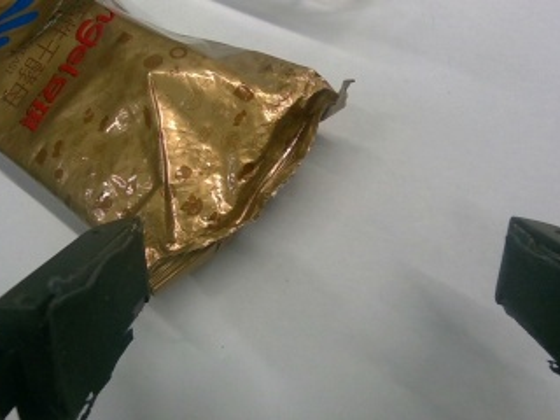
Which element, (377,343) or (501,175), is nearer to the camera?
(377,343)

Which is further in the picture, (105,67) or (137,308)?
(105,67)

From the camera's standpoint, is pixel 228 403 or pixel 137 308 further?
pixel 228 403

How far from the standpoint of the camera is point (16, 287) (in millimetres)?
62

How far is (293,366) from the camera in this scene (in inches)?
4.48

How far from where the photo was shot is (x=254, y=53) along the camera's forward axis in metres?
0.13

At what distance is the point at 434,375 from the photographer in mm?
109

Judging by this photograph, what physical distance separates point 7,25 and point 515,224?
189 mm

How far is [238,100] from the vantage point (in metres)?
0.12

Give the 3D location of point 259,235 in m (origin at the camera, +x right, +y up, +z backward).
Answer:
(-0.007, -0.009, -0.134)

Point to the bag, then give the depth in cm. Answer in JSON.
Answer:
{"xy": [135, 132], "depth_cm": 11.9}

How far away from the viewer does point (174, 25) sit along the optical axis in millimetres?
189

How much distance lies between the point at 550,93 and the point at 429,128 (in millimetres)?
53

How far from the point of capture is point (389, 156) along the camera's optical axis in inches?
5.62

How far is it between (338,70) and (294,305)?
0.10 m

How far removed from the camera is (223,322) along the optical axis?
12.2 centimetres

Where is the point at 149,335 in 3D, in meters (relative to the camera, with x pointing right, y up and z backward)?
(-0.042, -0.040, -0.122)

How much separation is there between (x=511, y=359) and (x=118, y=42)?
160 mm
